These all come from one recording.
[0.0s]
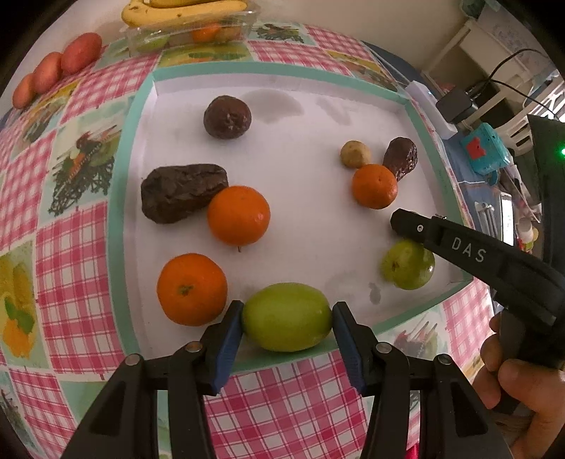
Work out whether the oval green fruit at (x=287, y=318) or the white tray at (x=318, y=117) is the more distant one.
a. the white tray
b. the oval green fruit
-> a
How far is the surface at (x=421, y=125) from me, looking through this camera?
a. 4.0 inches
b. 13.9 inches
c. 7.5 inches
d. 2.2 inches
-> c
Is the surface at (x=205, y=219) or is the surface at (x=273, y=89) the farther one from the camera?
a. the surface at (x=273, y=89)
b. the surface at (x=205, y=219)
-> a
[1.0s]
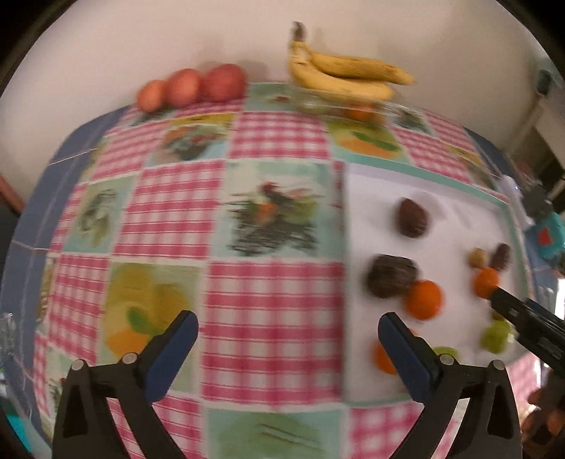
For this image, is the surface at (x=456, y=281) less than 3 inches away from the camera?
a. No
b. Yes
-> a
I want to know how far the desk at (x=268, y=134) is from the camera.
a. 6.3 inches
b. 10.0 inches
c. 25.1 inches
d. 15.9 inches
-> b
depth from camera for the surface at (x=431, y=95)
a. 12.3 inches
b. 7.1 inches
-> a
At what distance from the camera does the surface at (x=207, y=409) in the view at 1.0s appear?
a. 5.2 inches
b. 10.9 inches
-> a
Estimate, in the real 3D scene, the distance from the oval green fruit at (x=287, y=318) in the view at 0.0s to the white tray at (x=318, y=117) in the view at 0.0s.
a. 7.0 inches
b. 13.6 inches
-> a
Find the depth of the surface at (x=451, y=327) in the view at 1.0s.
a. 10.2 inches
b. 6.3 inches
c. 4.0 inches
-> b
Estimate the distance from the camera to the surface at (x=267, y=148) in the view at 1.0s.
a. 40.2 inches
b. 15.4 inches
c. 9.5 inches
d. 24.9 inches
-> c
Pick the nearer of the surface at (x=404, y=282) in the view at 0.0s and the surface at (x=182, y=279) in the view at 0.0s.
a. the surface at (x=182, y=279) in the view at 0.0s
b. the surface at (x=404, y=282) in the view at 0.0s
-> a
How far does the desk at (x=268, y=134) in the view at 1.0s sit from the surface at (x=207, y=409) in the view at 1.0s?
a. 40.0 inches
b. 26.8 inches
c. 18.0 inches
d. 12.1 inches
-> d
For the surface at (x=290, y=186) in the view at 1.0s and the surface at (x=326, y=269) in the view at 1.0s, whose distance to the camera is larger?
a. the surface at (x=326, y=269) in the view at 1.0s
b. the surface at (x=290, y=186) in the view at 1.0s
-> b
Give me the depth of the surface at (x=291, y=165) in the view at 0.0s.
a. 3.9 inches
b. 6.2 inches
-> b
